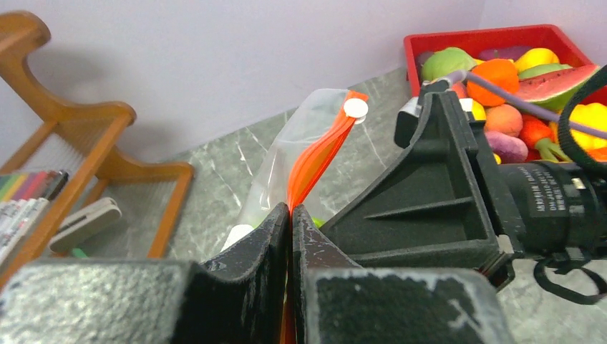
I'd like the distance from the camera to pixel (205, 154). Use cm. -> About 61.9 centimetres
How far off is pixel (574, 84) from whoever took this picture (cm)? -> About 44.1 centimetres
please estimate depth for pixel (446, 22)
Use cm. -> About 70.7 centimetres
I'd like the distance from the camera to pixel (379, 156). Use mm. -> About 545 millimetres
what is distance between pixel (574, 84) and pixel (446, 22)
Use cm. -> About 35.1 centimetres
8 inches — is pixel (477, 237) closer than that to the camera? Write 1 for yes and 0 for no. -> 1
